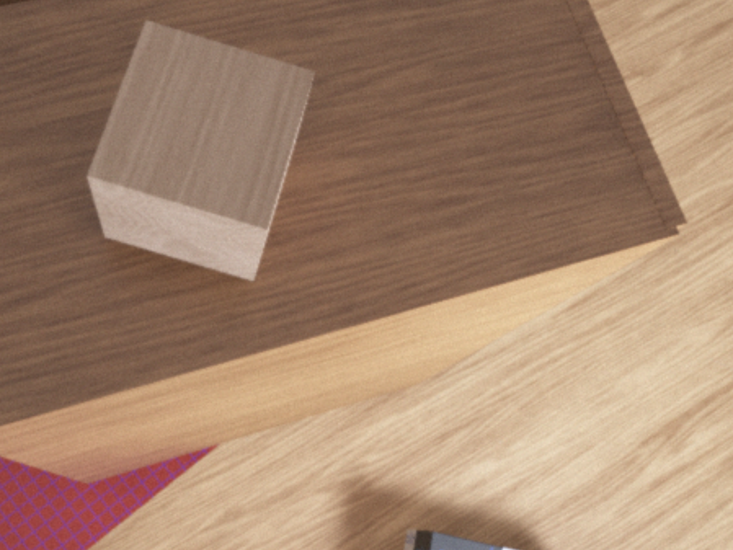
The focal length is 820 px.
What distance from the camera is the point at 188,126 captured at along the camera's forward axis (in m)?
0.263

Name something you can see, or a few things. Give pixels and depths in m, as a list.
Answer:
- block (198, 149): 0.261 m

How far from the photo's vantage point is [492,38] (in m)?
0.367

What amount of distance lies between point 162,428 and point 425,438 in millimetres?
338

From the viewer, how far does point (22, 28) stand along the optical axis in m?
0.324

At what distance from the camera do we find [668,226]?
35.8 centimetres

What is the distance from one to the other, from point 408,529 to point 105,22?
1.680ft

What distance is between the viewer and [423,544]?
2.141 ft

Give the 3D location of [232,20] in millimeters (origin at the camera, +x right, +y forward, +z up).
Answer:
(-57, 344, 108)

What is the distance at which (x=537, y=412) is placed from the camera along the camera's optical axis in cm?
76.3

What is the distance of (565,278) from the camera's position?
377mm

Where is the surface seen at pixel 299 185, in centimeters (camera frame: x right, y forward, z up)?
(-2.7, 32.9, 3.6)

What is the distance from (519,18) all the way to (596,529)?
51.8cm

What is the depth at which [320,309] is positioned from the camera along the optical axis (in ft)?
1.039
